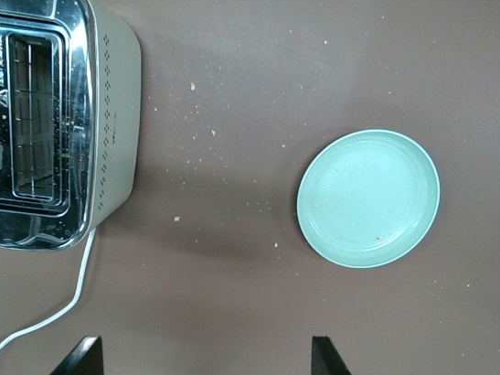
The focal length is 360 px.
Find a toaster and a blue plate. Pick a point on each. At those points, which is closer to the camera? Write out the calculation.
Toaster: pixel (64, 58), depth ~ 28.9 cm
Blue plate: pixel (368, 198), depth ~ 50.6 cm
Comparison: 28.9 < 50.6
Answer: toaster
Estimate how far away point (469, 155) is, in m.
0.494
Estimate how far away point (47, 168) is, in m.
0.347
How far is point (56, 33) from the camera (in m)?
0.284
